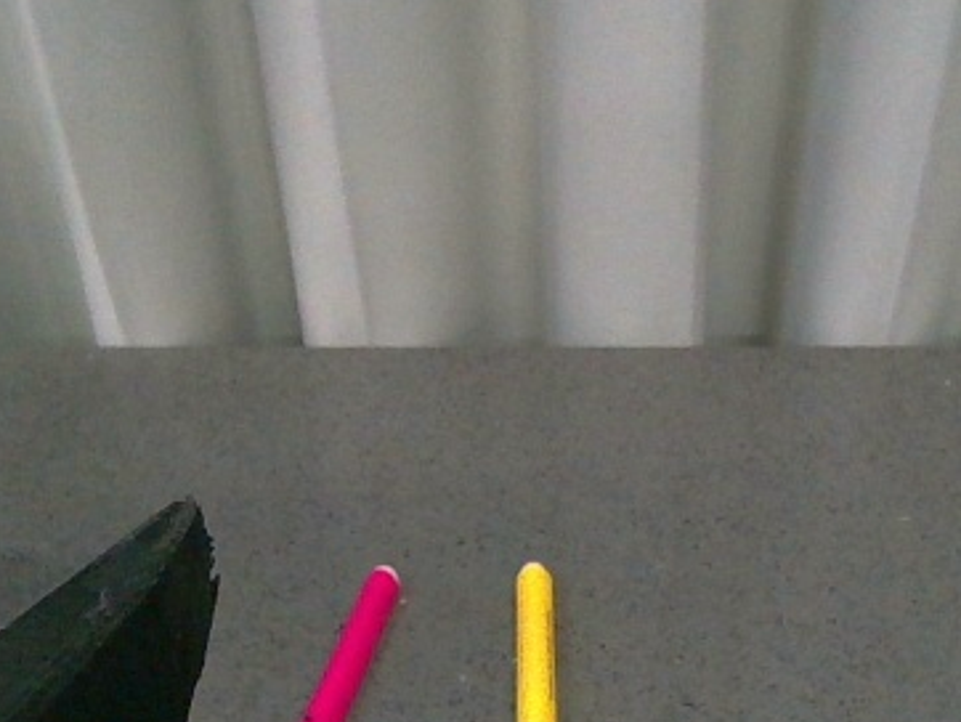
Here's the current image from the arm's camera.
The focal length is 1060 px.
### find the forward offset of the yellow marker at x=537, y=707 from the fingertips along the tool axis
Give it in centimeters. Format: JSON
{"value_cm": 19.2}

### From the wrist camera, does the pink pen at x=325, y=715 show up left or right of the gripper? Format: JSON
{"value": "left"}

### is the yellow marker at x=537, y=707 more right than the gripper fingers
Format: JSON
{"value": false}

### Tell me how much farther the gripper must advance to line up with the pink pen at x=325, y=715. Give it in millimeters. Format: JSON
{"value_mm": 191}

